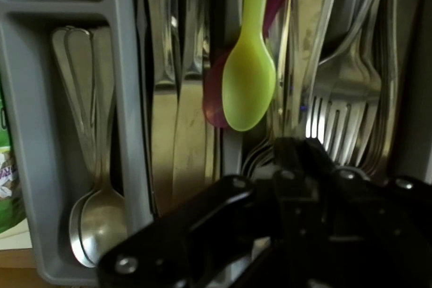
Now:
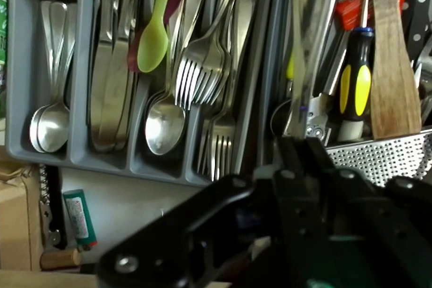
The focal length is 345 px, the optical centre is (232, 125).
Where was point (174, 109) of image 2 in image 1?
hidden
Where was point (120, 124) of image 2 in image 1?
hidden
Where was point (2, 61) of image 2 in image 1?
[5, 147]
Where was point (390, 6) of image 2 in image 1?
out of view
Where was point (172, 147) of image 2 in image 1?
hidden
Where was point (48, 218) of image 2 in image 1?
out of view
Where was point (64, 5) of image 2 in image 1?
[88, 33]
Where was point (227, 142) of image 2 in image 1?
hidden
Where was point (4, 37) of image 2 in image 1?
out of view
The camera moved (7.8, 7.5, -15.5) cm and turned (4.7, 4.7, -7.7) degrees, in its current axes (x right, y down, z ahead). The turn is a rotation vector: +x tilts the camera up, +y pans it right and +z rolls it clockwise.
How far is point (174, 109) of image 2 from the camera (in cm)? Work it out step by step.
Match in image 1: hidden, so can't triangulate
Depth ≈ 37.3 cm
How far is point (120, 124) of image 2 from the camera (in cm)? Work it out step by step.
Match in image 1: hidden, so can't triangulate
Depth ≈ 39.9 cm
